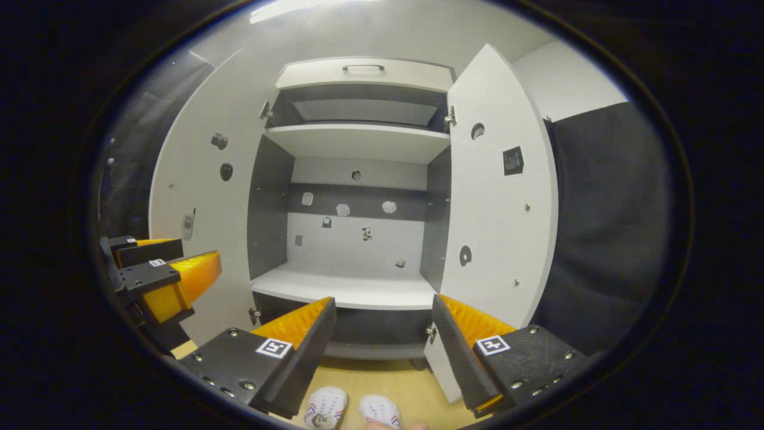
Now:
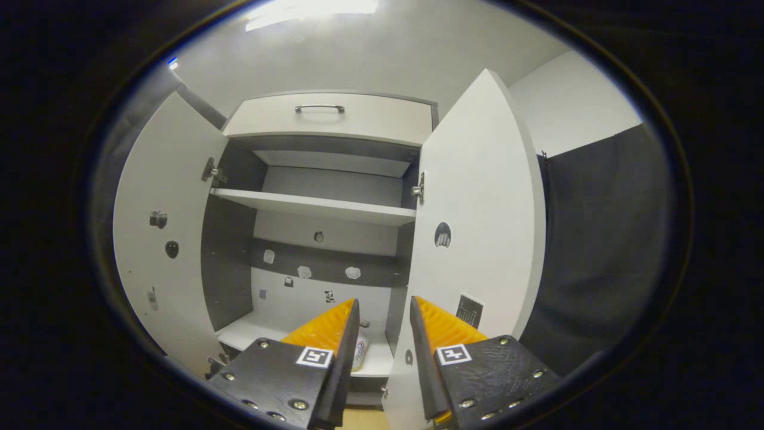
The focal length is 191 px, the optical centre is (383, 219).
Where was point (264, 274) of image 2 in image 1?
[301, 218]
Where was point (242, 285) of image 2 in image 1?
[278, 231]
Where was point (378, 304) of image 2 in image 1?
[412, 240]
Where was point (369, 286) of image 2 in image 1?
[404, 220]
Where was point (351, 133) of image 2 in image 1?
[390, 82]
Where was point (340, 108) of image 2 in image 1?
[381, 67]
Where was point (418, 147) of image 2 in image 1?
[444, 93]
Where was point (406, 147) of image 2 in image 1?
[434, 93]
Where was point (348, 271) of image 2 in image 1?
[385, 205]
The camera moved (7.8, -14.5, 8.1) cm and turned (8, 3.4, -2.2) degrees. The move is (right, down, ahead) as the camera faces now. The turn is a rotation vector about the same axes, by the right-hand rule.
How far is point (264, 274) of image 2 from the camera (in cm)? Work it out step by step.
Match in image 1: (301, 218)
Lens distortion: too large to triangulate
Estimated depth ≈ 54.8 cm
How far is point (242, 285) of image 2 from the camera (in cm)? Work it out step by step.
Match in image 1: (278, 231)
Lens distortion: too large to triangulate
Estimated depth ≈ 47.4 cm
